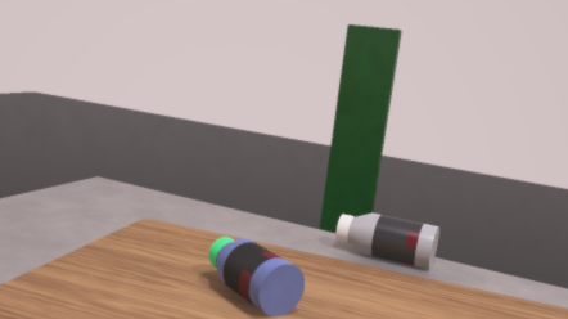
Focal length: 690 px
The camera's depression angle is 11 deg.
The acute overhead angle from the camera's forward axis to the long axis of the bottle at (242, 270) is 37 deg.
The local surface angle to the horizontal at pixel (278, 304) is 90 deg.
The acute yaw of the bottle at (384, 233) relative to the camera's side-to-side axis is 21 deg.
